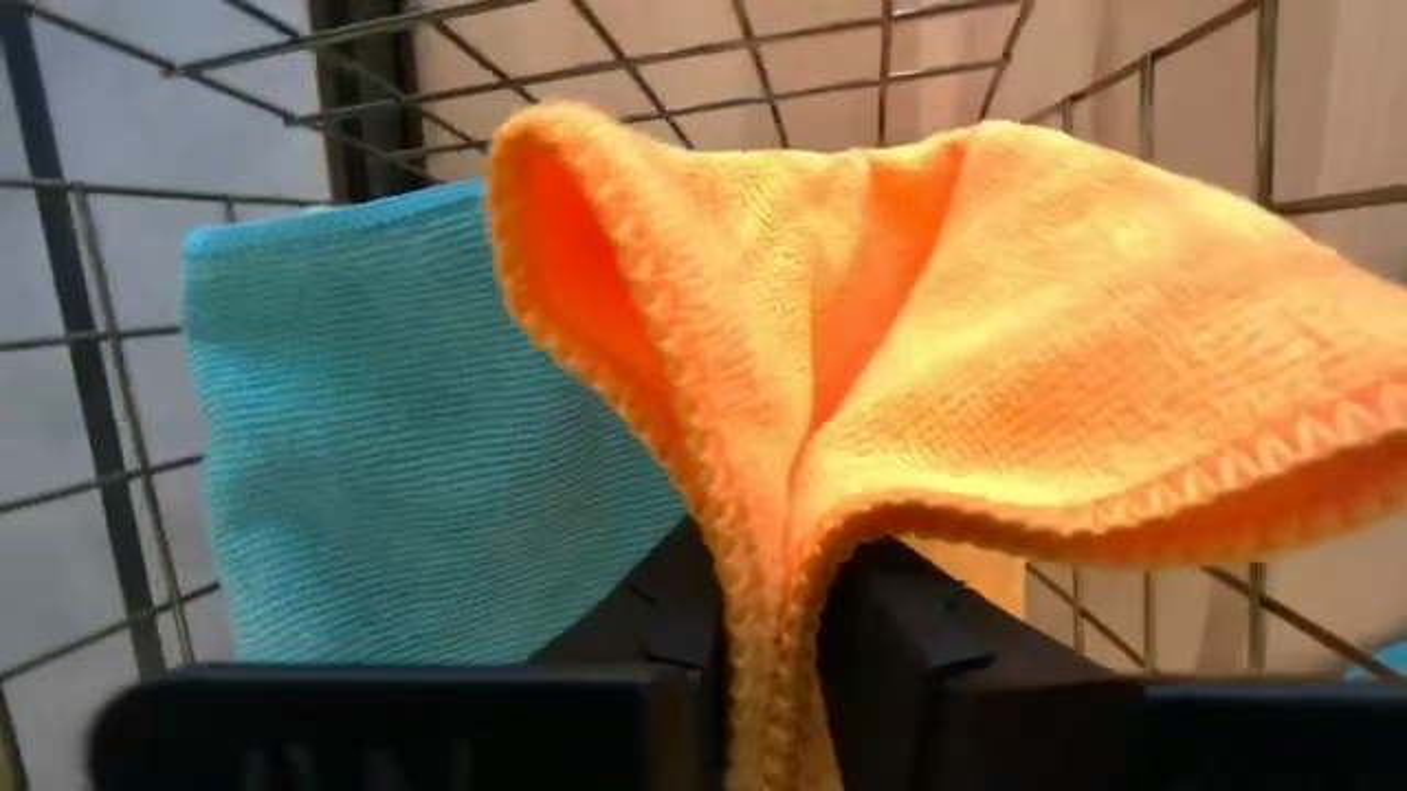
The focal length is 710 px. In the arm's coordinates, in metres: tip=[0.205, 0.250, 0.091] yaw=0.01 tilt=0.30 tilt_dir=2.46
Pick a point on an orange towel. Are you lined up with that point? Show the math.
Orange towel: at (757, 583)
Where the gripper would land: (775, 525)
Error right in the picture ≈ 0.003 m
Error up in the picture ≈ 0.005 m, ignoring height (the point only appears below the landing spot because of the viewpoint)
Picture right, in the arm's axes = (cos(yaw), sin(yaw)) = (cos(0.01), sin(0.01)) = (1.000, 0.010)
Picture up, in the arm's axes = (-sin(yaw), cos(yaw)) = (-0.010, 1.000)
Move = error right · picture right + error up · picture up = 0.003 · (1.000, 0.010) + 0.005 · (-0.010, 1.000) = (0.003, 0.005) m
New position = tip + move = (0.205, 0.250) + (0.003, 0.005) = (0.208, 0.255) m
Distance to move = √(0.003² + 0.005²) = 0.006 m
Lined up (within 0.02 m)? 0.006 < 0.02, so yes
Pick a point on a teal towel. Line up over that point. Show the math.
Teal towel: at (396, 440)
Where the gripper would land: (775, 525)
Error right in the picture ≈ -0.078 m
Error up in the picture ≈ 0.007 m
Picture right, in the arm's axes = (cos(yaw), sin(yaw)) = (cos(0.01), sin(0.01)) = (1.000, 0.010)
Picture up, in the arm's axes = (-sin(yaw), cos(yaw)) = (-0.010, 1.000)
Move = error right · picture right + error up · picture up = -0.078 · (1.000, 0.010) + 0.007 · (-0.010, 1.000) = (-0.078, 0.006) m
New position = tip + move = (0.205, 0.250) + (-0.078, 0.006) = (0.127, 0.256) m
Distance to move = √((-0.078)² + 0.006²) = 0.078 m
Already lined up (within 0.02 m)? 0.078 ≥ 0.02, so no
